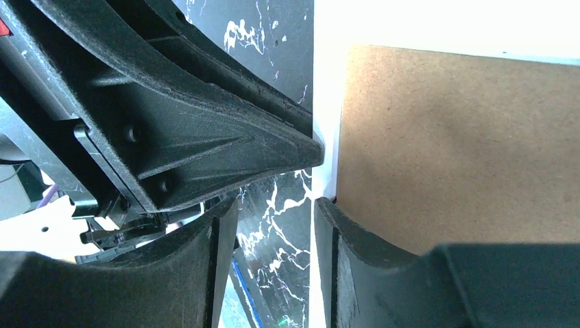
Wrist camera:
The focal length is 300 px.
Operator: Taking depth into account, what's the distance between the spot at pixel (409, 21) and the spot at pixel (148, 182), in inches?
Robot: 4.5 in
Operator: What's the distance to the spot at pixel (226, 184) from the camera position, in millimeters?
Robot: 137 mm
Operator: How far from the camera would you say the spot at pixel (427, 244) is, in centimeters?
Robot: 10.8 cm
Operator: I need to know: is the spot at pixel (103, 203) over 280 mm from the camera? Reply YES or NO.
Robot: NO
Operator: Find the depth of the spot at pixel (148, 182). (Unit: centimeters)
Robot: 12.5 cm
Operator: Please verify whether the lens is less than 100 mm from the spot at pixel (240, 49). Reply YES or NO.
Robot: NO
